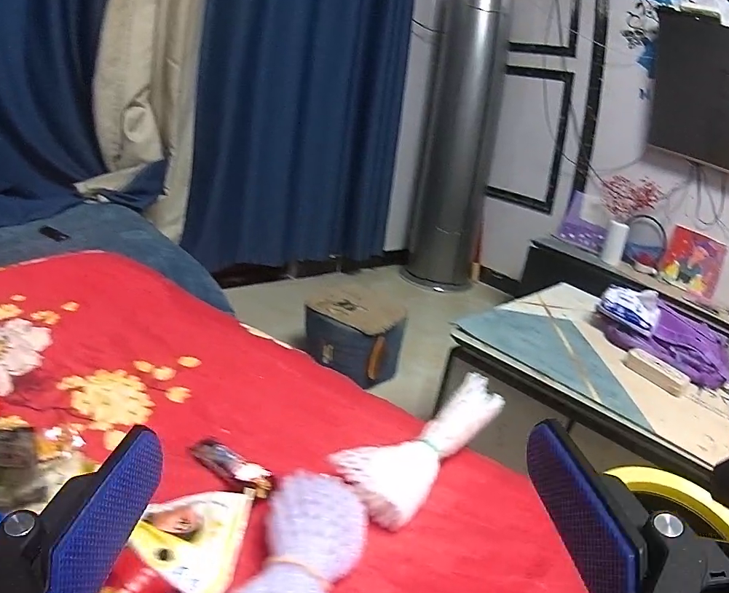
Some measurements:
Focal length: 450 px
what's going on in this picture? a two-fingered gripper is held over a red flowered cover with foam nets and snack packets on it, in a room with blue curtains, a table and a wall-mounted screen.
Distance of pixel x=156, y=116 from the lens, in cm? Digits only. 141.9
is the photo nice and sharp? no, it's a bit blurry
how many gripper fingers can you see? two
